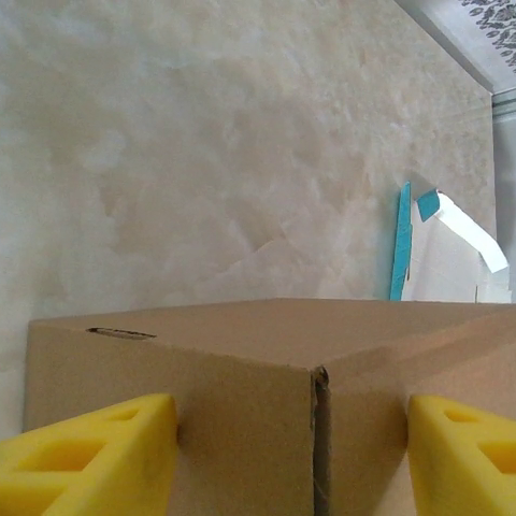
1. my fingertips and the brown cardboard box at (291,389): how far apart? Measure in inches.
1
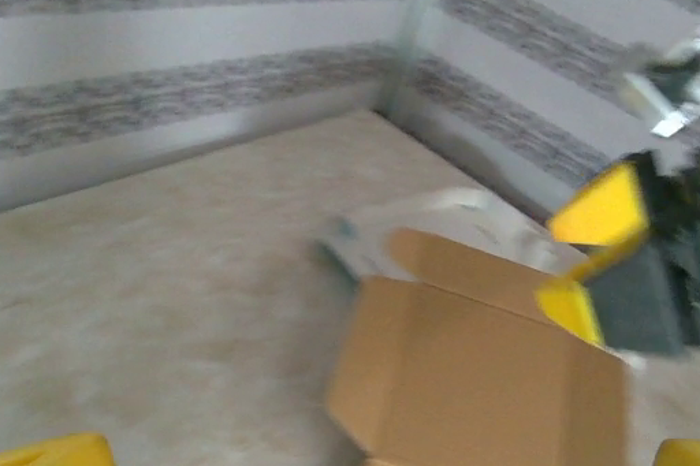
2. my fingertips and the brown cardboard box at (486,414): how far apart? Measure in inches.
13
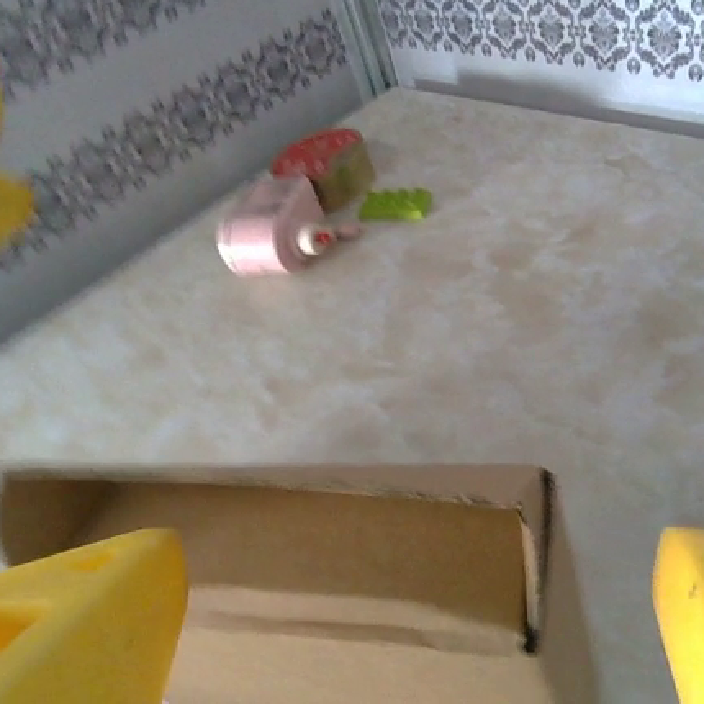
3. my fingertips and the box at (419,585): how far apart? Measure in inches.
3
